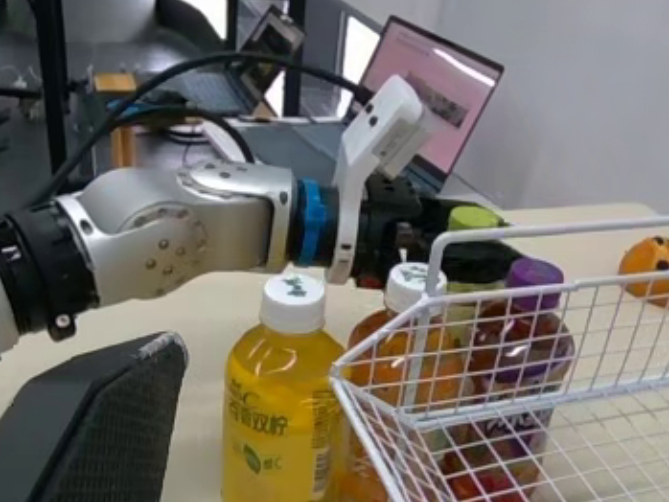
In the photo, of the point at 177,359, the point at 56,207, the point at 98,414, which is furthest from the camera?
the point at 56,207

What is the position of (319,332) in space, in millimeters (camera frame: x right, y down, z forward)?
(-7, 39, 356)

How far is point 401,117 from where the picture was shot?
371mm

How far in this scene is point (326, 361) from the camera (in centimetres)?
35.5

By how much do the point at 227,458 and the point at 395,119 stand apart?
190 millimetres

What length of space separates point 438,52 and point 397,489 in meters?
1.074

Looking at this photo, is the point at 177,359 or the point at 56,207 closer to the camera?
the point at 177,359

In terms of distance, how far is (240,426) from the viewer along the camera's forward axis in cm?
36.0

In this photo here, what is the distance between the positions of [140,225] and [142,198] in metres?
0.013

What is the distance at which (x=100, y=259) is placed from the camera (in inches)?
14.26

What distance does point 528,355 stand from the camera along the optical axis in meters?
0.372

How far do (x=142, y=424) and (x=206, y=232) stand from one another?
1.008 ft

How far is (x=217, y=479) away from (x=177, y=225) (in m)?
0.162

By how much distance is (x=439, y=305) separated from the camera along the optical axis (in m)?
0.258

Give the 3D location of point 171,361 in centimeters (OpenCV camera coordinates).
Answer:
(-2.1, 1.4, 9.7)

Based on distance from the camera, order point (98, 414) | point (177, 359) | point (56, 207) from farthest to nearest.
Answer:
point (56, 207), point (177, 359), point (98, 414)

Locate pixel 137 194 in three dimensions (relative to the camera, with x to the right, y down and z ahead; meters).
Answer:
(-0.095, -0.027, 0.373)

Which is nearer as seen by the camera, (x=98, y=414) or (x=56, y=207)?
(x=98, y=414)

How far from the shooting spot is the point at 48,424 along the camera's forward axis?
70mm

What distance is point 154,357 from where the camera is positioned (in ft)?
0.298

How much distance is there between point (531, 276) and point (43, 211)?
0.792 feet

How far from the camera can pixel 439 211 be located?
436 millimetres
